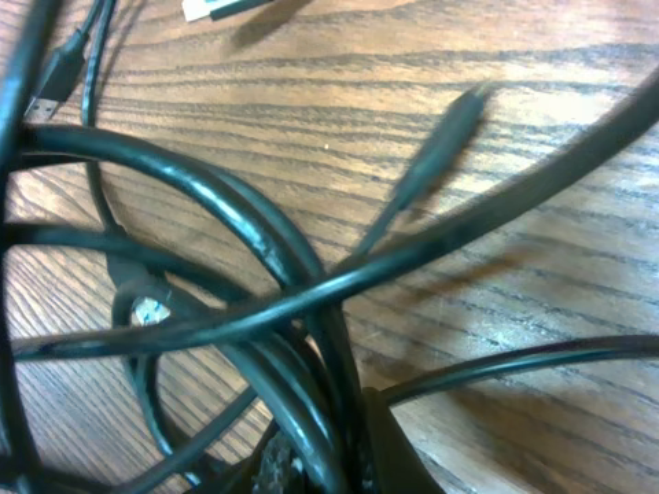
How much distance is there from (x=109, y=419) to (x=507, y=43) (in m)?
0.189

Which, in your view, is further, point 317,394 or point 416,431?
point 416,431

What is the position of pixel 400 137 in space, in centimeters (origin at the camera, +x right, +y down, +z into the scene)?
(2.1, -3.2, 13.0)

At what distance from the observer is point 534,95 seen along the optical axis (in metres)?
0.113

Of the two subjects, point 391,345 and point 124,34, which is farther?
point 124,34

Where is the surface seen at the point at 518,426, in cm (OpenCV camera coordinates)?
(4.5, 4.3, 10.5)

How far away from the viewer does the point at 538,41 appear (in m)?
0.114

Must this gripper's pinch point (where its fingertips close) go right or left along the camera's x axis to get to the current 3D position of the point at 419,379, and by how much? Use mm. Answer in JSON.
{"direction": "right", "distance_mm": 20}

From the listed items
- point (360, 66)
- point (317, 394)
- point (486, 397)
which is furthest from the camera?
point (360, 66)

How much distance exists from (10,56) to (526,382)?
0.982 feet

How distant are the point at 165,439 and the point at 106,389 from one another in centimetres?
3.8

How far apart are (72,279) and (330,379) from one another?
0.162 m

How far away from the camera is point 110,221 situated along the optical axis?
18.9 cm

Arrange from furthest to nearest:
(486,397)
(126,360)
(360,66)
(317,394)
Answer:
(126,360) → (360,66) → (486,397) → (317,394)

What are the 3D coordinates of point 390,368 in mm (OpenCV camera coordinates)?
(17, 33, 122)

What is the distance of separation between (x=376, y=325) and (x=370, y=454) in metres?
0.062

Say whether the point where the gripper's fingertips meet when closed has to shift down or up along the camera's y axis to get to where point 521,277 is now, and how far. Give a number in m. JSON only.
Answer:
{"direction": "up", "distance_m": 0.027}

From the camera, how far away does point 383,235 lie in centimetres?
12.8

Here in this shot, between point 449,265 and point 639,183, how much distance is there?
0.048 meters

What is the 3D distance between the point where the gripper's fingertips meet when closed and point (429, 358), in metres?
0.032

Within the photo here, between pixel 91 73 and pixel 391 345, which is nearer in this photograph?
pixel 391 345

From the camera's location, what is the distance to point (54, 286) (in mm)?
203

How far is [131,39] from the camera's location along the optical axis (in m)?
0.201

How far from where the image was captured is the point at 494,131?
0.117 meters

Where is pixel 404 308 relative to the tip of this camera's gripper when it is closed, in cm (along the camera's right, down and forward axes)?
(1.7, -1.7, 2.8)

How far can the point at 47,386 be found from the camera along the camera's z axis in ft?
0.644

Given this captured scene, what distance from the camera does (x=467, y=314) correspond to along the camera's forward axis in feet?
0.373
